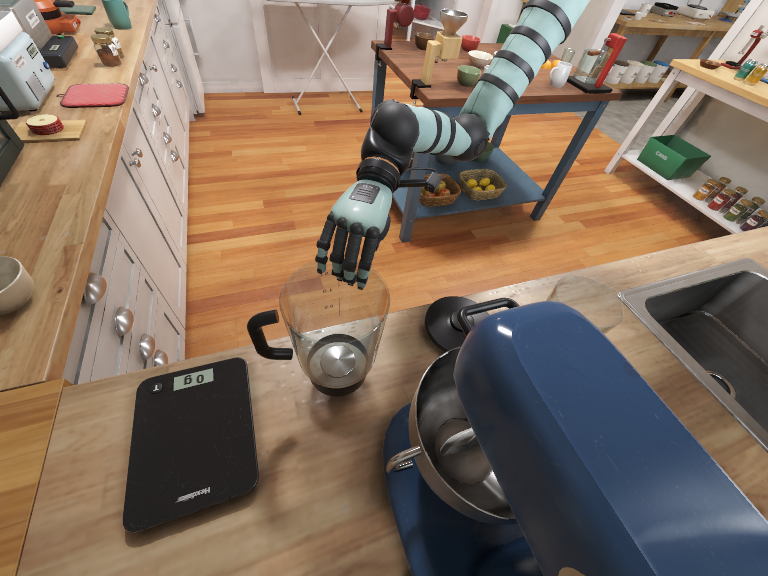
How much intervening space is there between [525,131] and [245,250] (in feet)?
10.372

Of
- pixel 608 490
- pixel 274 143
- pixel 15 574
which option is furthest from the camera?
pixel 274 143

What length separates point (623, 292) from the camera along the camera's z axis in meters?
0.819

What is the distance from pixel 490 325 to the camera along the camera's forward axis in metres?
0.294

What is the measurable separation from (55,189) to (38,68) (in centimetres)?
62.0

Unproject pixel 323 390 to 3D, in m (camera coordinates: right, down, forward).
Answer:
(-0.098, 0.167, 0.539)

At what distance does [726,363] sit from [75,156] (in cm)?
193.4

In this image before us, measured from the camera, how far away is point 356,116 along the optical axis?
334.7 centimetres

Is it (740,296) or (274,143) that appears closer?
(740,296)

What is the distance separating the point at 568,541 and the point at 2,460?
0.719m

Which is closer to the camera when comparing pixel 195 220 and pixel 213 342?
pixel 213 342

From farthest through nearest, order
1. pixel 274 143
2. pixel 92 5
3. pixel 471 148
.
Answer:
pixel 274 143 → pixel 92 5 → pixel 471 148

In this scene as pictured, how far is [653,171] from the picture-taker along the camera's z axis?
9.258 ft

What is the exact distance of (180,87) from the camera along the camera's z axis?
2459 millimetres

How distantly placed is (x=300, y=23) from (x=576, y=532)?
4.028m

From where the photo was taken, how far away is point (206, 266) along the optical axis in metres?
1.905

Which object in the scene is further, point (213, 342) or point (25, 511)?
point (213, 342)

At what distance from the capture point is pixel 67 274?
68.6cm

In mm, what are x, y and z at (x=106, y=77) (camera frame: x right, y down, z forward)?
(-1077, -817, 1284)

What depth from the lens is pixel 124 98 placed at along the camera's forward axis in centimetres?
117.3

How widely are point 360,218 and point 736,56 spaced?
154.59 inches

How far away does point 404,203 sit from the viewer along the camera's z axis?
215.7 cm

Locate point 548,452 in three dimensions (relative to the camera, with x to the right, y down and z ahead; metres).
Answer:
(0.115, 0.115, 0.232)
